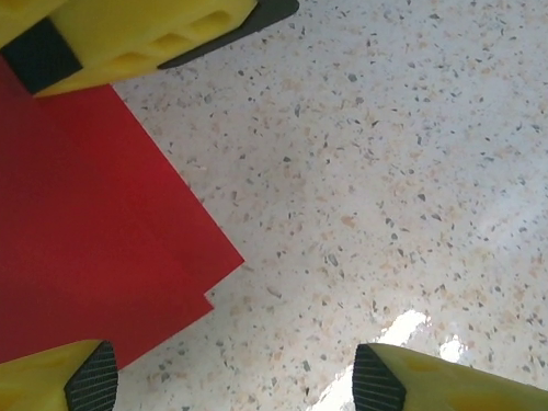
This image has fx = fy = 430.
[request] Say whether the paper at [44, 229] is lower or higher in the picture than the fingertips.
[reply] higher
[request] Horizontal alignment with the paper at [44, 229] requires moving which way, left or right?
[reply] left
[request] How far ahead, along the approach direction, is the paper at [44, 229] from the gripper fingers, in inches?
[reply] 2.6 inches
